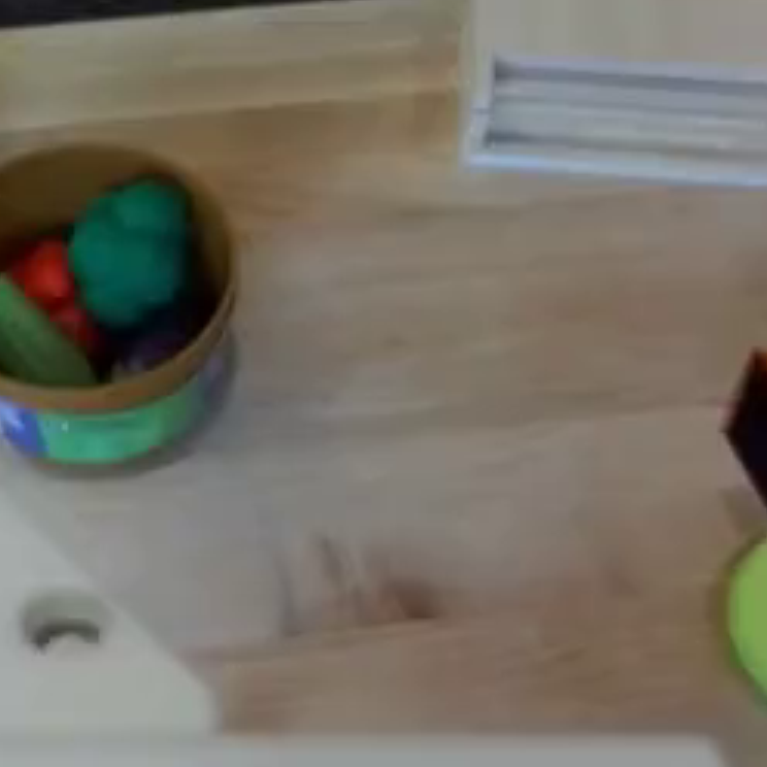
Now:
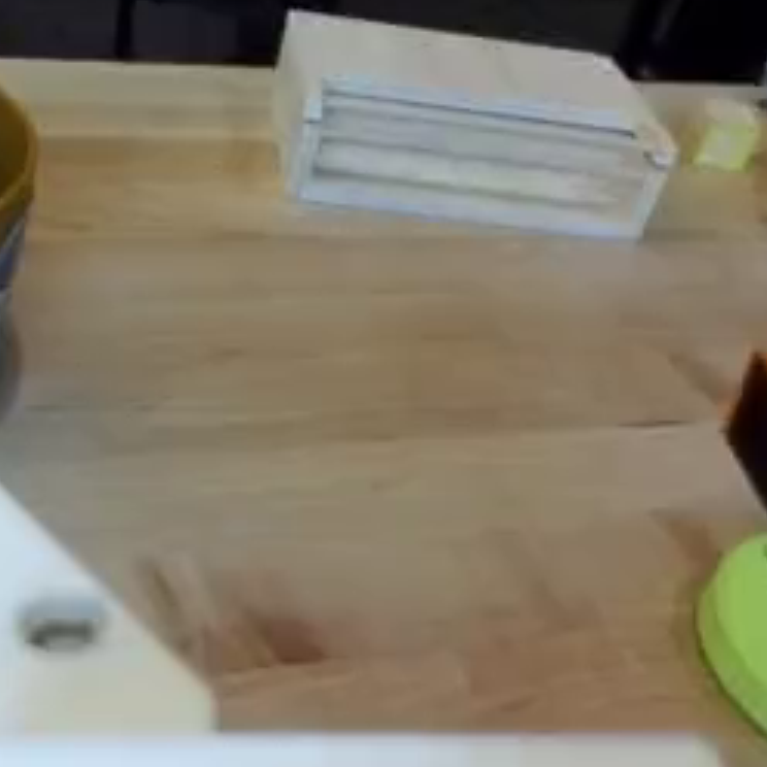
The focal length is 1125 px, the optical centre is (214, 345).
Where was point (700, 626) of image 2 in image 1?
[728, 597]
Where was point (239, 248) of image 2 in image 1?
[414, 226]
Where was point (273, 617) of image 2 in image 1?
[407, 580]
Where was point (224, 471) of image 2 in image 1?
[383, 456]
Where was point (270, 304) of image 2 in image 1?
[434, 288]
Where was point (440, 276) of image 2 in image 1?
[587, 245]
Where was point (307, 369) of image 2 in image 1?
[458, 355]
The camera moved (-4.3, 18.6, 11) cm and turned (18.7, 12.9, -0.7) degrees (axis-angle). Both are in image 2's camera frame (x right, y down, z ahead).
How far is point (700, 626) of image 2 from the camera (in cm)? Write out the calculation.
Match in image 1: (728, 597)
Lens distortion: small
Without the rotation = (728, 597) rotated by (-18.7, -12.9, 0.7) degrees = (486, 997)
Shift in y = 997 - 626 = 371 px
Pixels from centre = 997 - 345 = 652 px
Depth = (focal length * move down - pixels from centre * move ahead) / shift = (1125 * 18.6 - 652 * 11) / 371 = (20925 - 7172) / 371 = 13753 / 371 = 37.1 cm
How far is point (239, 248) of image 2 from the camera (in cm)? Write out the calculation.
Match in image 1: (414, 226)
Lens distortion: small
Without the rotation = (414, 226) rotated by (-18.7, -12.9, 0.7) degrees = (157, 599)
Shift in y = 599 - 248 = 351 px
Pixels from centre = 599 - 345 = 254 px
Depth = (focal length * move down - pixels from centre * move ahead) / shift = (1125 * 18.6 - 254 * 11) / 351 = (20925 - 2794) / 351 = 18131 / 351 = 51.7 cm
